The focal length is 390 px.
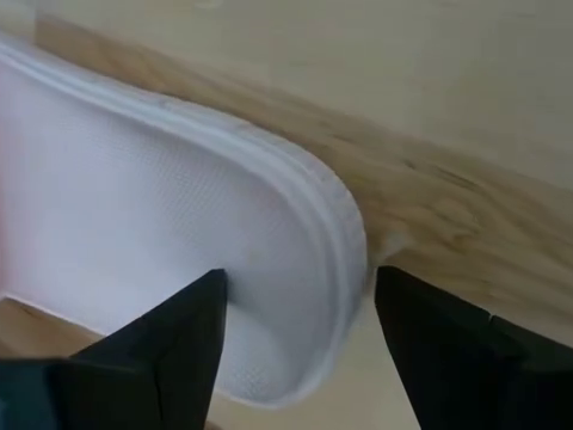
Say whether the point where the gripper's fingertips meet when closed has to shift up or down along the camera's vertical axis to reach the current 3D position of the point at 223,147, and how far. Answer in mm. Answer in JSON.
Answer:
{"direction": "up", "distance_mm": 37}

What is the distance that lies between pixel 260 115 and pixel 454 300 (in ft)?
0.196

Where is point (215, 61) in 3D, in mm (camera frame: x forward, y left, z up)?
(92, 17, 37)

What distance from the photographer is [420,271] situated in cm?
8.9

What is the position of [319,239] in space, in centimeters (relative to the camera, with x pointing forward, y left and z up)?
(9.1, -0.8, -0.6)

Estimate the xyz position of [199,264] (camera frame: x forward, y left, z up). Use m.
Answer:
(0.111, 0.025, -0.014)

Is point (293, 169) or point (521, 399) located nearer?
point (521, 399)

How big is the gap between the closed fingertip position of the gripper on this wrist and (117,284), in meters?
0.066

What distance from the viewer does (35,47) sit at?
11.3 centimetres

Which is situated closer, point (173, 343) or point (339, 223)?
point (173, 343)

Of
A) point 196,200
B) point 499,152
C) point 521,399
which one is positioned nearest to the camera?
point 521,399

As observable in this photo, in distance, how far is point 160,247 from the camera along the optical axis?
4.54 inches

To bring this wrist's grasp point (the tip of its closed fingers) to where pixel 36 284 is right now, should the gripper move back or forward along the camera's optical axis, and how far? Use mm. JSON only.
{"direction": "forward", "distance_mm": 38}

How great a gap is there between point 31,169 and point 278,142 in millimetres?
92

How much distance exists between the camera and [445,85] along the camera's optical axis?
0.076 metres

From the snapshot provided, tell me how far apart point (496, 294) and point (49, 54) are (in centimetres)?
13.5

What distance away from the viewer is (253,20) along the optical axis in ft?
0.280

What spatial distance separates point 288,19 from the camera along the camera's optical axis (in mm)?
83

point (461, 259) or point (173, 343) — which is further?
point (461, 259)

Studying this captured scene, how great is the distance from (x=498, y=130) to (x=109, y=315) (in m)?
0.132

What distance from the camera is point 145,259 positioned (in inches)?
4.72

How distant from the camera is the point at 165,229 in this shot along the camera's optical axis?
0.112m

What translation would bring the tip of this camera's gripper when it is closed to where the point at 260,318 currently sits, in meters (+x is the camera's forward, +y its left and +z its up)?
(-0.001, 0.013, -0.009)

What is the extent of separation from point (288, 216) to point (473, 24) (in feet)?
0.175

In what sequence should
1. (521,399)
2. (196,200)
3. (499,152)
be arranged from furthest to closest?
1. (196,200)
2. (499,152)
3. (521,399)

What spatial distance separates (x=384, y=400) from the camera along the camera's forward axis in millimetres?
103

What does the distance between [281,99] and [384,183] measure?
3.0 cm
